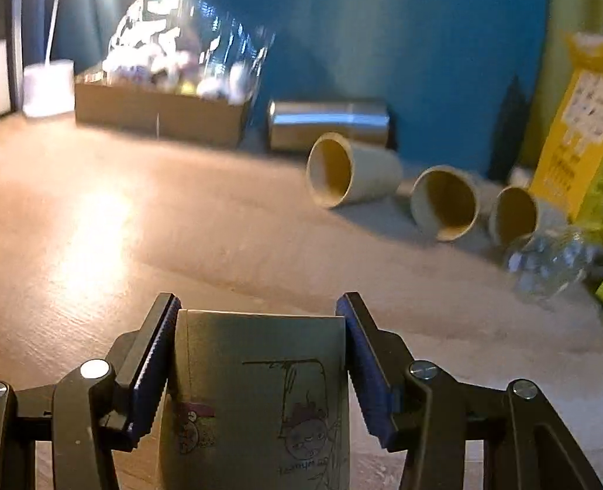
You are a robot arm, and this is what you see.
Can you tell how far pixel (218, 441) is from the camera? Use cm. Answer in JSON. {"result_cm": 8.8}
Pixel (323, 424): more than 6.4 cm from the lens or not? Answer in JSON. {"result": true}
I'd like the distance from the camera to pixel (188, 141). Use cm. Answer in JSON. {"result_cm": 44.3}
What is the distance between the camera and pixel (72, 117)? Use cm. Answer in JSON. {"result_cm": 45.2}
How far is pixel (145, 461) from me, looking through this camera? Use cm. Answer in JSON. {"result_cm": 13.8}
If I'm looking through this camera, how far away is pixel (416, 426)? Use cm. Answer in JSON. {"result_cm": 7.3}
